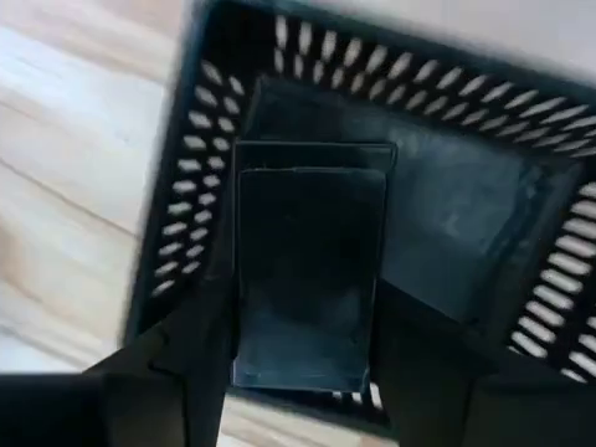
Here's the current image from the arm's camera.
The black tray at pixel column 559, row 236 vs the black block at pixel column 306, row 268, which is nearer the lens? black block
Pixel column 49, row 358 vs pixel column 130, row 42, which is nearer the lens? pixel column 130, row 42
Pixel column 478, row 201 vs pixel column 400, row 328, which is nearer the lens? pixel column 400, row 328
